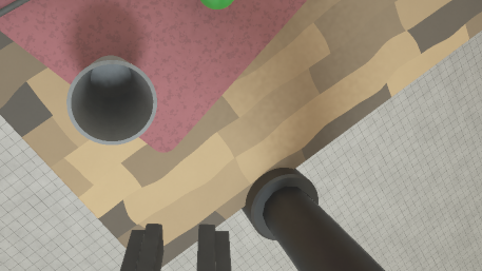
To be in line with the cup near (112,101), the fingertips should slide 3 inches left.
Measured from the fingertips, the spot at (148,141) is 11 inches away.
The remaining forward travel before the fingers are even with the cup near (112,101) is 9 inches.
To line the gripper up with the spot at (402,83), it needs to move 10 inches right.
The remaining forward travel before the fingers are even with the spot at (402,83) is 14 inches.
